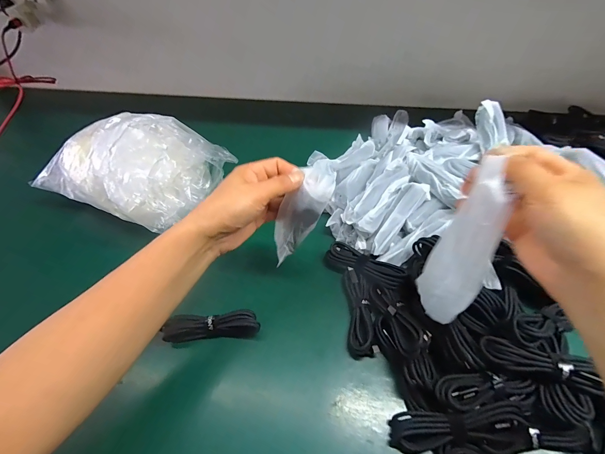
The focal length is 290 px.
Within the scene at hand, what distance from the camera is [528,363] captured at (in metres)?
0.269

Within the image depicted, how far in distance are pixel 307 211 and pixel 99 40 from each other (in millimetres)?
899

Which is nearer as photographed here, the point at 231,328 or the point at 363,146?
the point at 231,328

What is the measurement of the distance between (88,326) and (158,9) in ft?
3.313

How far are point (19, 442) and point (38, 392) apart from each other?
29 millimetres

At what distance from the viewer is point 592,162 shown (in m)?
0.436

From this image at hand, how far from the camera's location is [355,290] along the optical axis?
0.369 metres

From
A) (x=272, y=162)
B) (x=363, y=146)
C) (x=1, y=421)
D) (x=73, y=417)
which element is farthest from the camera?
(x=363, y=146)

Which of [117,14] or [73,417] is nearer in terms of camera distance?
[73,417]

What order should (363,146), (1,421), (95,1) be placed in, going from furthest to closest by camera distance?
1. (95,1)
2. (363,146)
3. (1,421)

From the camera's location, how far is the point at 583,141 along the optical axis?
55.7 cm

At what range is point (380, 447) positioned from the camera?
27.9 cm

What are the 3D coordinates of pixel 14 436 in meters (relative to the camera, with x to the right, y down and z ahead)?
(-0.185, 0.135, 0.187)

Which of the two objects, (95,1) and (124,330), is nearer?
(124,330)

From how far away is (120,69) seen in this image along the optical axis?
2.931ft

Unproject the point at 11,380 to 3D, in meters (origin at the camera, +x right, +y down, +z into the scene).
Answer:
(-0.199, 0.106, 0.198)

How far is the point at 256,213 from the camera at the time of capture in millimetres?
267

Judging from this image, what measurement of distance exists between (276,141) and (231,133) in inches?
5.29

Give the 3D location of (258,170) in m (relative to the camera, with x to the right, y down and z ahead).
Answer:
(-0.045, -0.058, 0.295)

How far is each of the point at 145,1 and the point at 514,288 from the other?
1.114 meters

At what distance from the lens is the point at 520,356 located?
10.74 inches

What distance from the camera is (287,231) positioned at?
33.8 cm

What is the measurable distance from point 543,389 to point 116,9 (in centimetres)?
115.9
